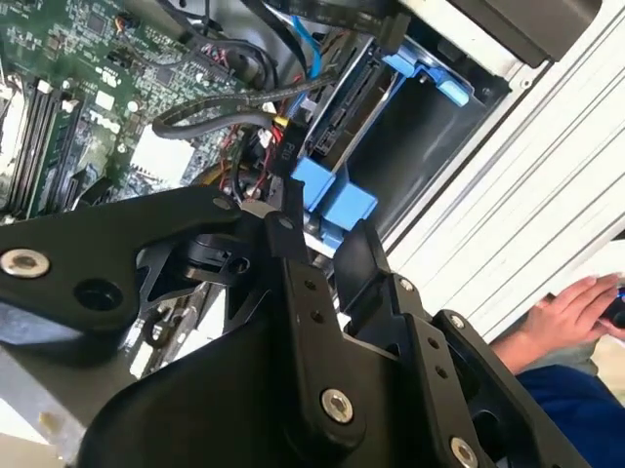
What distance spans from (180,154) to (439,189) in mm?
235

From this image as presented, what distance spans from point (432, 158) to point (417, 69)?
4.9 cm

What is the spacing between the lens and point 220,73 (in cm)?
31.2

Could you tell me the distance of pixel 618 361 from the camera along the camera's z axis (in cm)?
84.2

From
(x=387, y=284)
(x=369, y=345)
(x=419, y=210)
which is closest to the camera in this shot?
(x=369, y=345)

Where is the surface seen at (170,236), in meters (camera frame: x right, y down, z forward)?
(-0.034, 0.001, 0.093)

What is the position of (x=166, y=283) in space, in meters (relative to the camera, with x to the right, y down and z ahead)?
(-0.041, 0.015, 0.110)

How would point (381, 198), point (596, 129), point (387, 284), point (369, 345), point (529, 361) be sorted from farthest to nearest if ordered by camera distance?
point (529, 361) → point (596, 129) → point (381, 198) → point (387, 284) → point (369, 345)

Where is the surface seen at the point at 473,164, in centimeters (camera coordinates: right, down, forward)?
(15.6, -6.6, 37.2)

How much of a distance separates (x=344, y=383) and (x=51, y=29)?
1.181 feet

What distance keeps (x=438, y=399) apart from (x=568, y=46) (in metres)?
0.167

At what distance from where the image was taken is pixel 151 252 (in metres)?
0.092

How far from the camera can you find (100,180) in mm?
329

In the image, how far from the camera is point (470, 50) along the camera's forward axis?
0.169 meters

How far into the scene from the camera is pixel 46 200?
0.356 metres

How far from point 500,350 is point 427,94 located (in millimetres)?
528

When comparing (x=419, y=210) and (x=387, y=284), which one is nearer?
(x=387, y=284)

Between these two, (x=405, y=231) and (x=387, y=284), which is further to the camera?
(x=405, y=231)

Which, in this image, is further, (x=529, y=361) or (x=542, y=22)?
(x=529, y=361)

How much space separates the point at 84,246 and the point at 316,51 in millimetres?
188

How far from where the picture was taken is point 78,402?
64mm

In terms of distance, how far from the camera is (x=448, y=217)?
15.85 inches

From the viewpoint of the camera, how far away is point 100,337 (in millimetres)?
67
